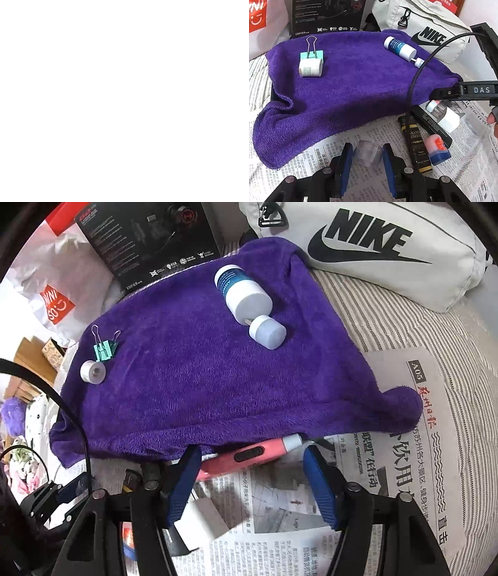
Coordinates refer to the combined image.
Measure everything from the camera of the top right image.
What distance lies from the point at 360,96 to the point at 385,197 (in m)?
0.127

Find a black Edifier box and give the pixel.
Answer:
[328,3]

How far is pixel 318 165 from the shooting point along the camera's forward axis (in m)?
0.101

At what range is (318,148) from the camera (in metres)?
0.113

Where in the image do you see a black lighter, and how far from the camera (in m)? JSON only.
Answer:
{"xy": [417, 142], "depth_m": 0.133}

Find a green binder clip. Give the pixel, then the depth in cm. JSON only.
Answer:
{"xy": [311, 53], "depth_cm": 18.7}

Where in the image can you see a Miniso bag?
(249, 19)

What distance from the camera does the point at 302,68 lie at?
0.500 feet

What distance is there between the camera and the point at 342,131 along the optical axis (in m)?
0.132

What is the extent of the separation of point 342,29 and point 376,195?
15.96 inches

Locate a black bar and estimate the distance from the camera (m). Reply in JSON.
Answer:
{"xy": [430, 124], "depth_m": 0.157}

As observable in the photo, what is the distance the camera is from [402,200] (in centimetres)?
9.2

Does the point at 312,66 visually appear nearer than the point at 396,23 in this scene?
Yes

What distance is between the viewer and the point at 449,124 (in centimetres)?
16.0

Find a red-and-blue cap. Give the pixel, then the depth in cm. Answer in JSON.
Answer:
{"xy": [438, 149], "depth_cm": 11.8}

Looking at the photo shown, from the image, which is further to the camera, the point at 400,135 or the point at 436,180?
the point at 400,135

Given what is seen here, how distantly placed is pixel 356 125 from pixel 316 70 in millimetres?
98

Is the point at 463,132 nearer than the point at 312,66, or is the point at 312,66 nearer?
the point at 312,66

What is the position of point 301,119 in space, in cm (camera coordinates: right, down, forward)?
(-6.1, 1.4, 9.1)

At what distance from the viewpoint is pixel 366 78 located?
0.199m

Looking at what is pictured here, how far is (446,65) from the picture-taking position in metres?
0.383

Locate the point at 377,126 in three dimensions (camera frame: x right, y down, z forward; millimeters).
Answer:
(5, 31, 149)

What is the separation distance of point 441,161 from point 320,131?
0.136m
